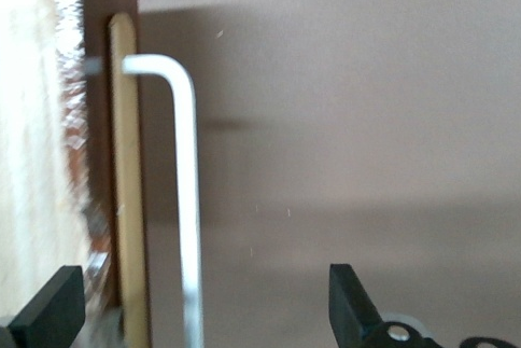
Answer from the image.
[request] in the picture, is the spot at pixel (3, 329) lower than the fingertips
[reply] Yes.
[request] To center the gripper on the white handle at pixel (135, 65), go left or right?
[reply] For the white handle at pixel (135, 65), it's left.
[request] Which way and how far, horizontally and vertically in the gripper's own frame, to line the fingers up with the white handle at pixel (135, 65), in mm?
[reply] Move 35 millimeters to the left and 85 millimeters up.
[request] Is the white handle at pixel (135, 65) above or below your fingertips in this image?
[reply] In the image, the white handle at pixel (135, 65) is above the fingertips.
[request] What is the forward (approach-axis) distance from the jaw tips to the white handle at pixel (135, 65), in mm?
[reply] Approximately 31 millimeters.
